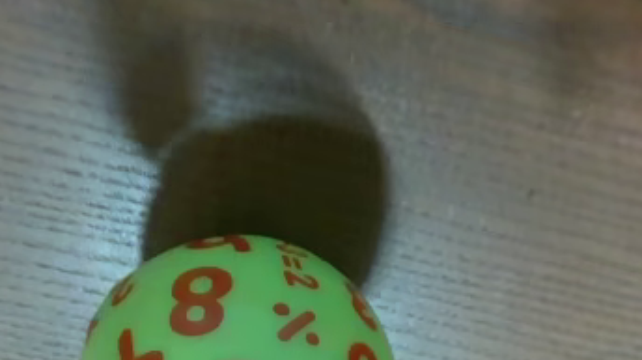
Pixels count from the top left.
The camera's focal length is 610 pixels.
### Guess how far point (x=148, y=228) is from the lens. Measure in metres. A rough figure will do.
0.15 m.

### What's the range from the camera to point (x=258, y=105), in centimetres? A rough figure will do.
14 cm.

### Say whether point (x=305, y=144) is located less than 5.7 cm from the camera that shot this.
No.

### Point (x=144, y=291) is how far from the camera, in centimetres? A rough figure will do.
11 cm.

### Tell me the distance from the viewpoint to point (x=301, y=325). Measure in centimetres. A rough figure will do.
10 cm.

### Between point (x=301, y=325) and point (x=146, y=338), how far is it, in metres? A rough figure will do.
0.03 m.

